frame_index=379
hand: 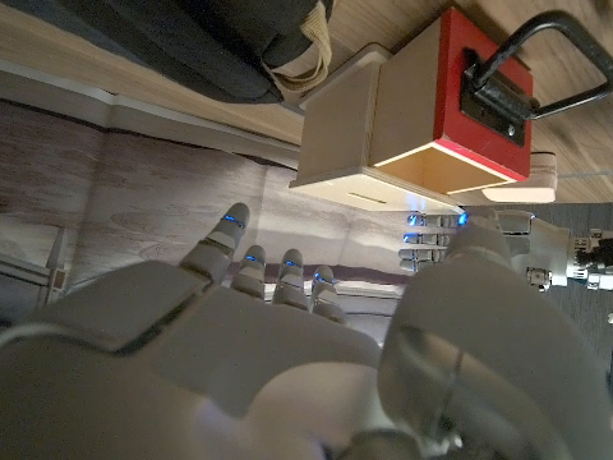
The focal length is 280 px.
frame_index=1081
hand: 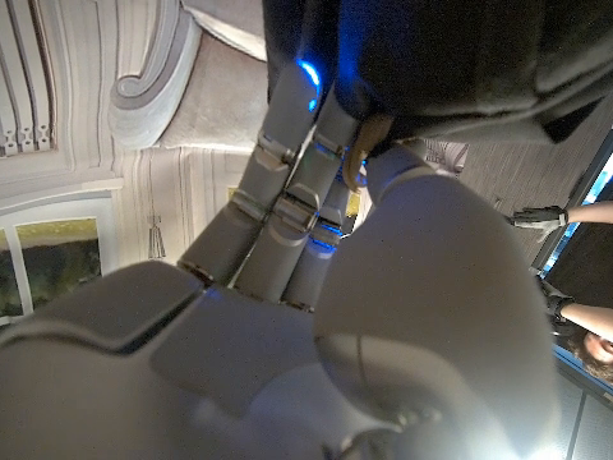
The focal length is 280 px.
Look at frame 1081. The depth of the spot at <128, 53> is 13 inches.
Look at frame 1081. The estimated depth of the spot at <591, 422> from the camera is 54 inches.
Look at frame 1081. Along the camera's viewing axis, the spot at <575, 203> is 56 inches out.
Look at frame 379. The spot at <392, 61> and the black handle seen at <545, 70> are 5 inches apart.
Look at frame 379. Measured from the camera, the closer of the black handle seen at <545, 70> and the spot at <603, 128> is the black handle seen at <545, 70>.
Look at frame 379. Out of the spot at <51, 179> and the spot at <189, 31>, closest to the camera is the spot at <189, 31>.
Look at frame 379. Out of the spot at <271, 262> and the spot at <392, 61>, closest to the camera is the spot at <392, 61>.
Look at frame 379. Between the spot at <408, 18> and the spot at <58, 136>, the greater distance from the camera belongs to the spot at <58, 136>.
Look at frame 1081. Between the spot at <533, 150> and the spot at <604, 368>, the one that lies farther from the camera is the spot at <533, 150>.
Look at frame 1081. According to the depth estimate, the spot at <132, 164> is 18 inches from the camera.
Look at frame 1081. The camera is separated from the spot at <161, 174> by 19 inches.
